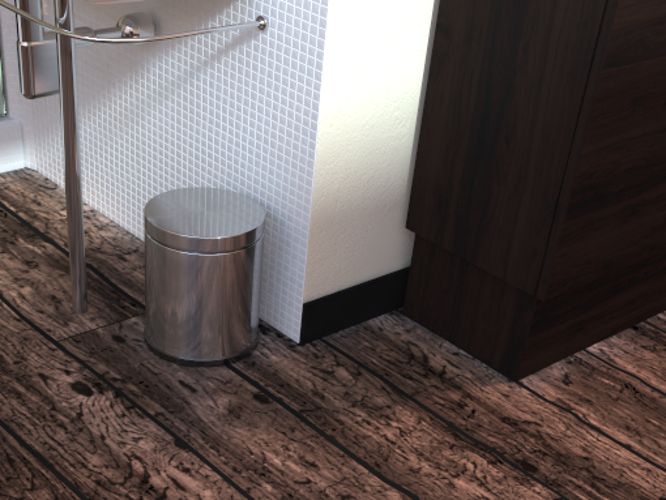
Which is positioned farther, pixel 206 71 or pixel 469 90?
pixel 206 71

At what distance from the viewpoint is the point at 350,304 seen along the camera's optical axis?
232 centimetres

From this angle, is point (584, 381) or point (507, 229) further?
point (584, 381)

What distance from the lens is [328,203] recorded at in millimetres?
2146

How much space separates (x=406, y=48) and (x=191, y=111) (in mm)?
469

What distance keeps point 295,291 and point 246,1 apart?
0.54m

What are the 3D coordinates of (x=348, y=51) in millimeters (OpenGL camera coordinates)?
(27, 333, -2005)

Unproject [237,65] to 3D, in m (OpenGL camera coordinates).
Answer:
(-0.17, 0.33, -2.16)

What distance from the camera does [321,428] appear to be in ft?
6.67

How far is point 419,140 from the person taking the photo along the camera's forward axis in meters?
2.21

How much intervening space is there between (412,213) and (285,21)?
0.47 metres

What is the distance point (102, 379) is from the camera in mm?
2120

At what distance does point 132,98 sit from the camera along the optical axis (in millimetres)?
2465

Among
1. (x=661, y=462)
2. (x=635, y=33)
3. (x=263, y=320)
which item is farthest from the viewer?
(x=263, y=320)

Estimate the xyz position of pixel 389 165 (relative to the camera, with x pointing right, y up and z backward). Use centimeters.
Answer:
(11, 16, -221)

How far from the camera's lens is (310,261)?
2.19 m

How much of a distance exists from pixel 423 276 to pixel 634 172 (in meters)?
0.48

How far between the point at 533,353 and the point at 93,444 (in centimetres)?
84

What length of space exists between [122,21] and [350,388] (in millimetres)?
818

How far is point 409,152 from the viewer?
2.23 metres

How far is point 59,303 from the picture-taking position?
234cm

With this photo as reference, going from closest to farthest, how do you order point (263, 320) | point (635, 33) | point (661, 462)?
point (635, 33)
point (661, 462)
point (263, 320)
